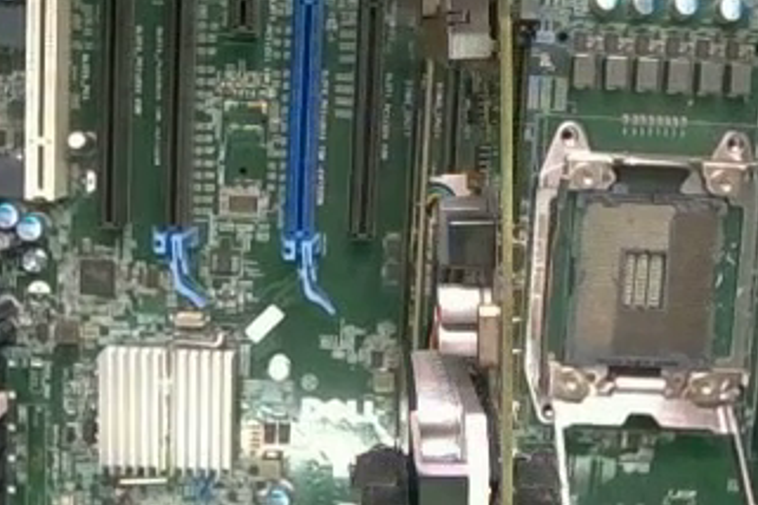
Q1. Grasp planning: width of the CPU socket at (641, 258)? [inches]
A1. 3.0in

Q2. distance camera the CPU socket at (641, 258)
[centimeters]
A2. 31.2cm

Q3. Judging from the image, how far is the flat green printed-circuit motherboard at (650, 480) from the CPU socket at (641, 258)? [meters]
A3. 0.079m

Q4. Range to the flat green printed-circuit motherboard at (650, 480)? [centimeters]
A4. 32.2cm

